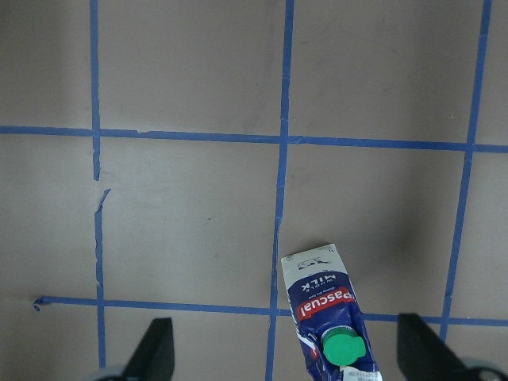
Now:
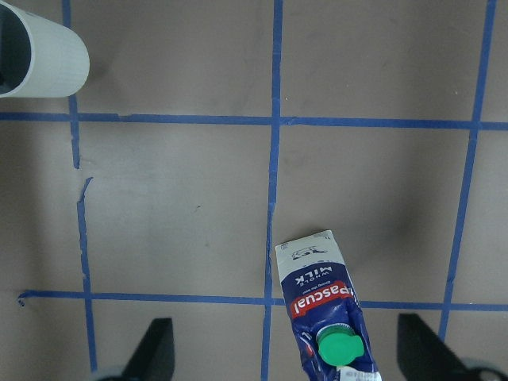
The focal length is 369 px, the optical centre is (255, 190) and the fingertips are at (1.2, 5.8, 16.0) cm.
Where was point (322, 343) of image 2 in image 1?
[327, 343]
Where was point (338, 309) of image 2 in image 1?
[342, 312]
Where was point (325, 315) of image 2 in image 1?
[330, 318]
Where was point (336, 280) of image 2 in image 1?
[339, 286]
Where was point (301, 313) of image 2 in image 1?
[307, 315]
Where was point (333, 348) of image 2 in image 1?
[337, 348]
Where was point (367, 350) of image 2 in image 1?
[368, 350]
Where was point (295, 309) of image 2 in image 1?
[302, 312]
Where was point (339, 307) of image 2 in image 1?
[342, 311]
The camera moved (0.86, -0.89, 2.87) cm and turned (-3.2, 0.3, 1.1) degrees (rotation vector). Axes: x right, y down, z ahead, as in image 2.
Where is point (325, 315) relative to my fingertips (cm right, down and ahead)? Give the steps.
In image 1: (330, 318)
Lens distortion: small
Without the rotation = (330, 318) rotated by (3.2, -0.3, -1.1) degrees = (329, 294)
Shift in y = 294 - 315 = -21 px
Pixels from centre = 294 - 190 = 104 px
Depth = (focal length · move down - pixels from centre · move ahead) / shift = (369 · (-0.89) - 104 · 2.87) / (-21) = (-328.41 - 298.48) / (-21) = -626.89 / (-21) = 29.9 cm
Right of the camera = (x - centre x) · depth / focal length = (325 - 255) · 29.9 / 369 = 5.7 cm
Down from the camera = (y - centre y) · depth / focal length = (315 - 190) · 29.9 / 369 = 10.1 cm
Offset = (right, down, depth) - fingertips = (5.7, 10.1, 29.9) - (1.2, 5.8, 16.0) = (4.5, 4.3, 13.9) cm
Is that point where the fingertips would close? no
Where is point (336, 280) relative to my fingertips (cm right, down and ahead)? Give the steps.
In image 1: (339, 286)
Lens distortion: small
Without the rotation = (339, 286) rotated by (3.2, -0.3, -1.1) degrees = (338, 263)
Shift in y = 263 - 280 = -17 px
Pixels from centre = 263 - 190 = 73 px
Depth = (focal length · move down - pixels from centre · move ahead) / shift = (369 · (-0.89) - 73 · 2.87) / (-17) = (-328.41 - 209.51) / (-17) = -537.92 / (-17) = 31.6 cm
Right of the camera = (x - centre x) · depth / focal length = (336 - 255) · 31.6 / 369 = 6.9 cm
Down from the camera = (y - centre y) · depth / focal length = (280 - 190) · 31.6 / 369 = 7.7 cm
Offset = (right, down, depth) - fingertips = (6.9, 7.7, 31.6) - (1.2, 5.8, 16.0) = (5.7, 1.9, 15.6) cm
Is that point where the fingertips would close? no
